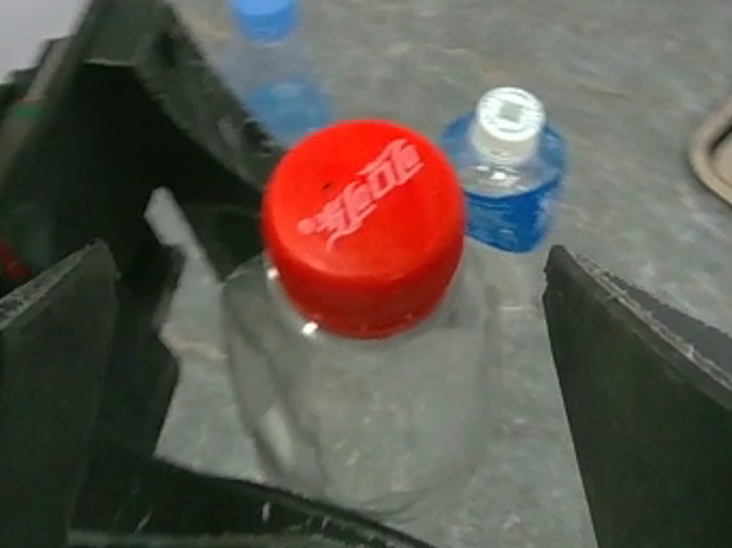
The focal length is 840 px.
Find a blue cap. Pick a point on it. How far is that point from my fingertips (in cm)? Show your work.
Where the fingertips would meet: at (329, 267), depth ~ 14.9 cm
Blue cap: at (265, 5), depth ~ 41.6 cm
Ahead = object depth - fingertip depth = 41.6 - 14.9 = 26.7 cm
Right of the fingertips ~ -3.5 cm
Down from the fingertips ~ -9.3 cm
Total distance = sqrt(ahead**2 + right**2 + down**2) = sqrt(26.7**2 + (-3.5)**2 + (-9.3)**2) = 28.5 cm
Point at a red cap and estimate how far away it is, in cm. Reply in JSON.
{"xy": [363, 227], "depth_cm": 11.7}
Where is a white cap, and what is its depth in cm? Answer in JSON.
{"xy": [511, 120], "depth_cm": 39.1}
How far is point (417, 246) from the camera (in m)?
0.117
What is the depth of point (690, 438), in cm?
8.8
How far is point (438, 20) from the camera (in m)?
0.695
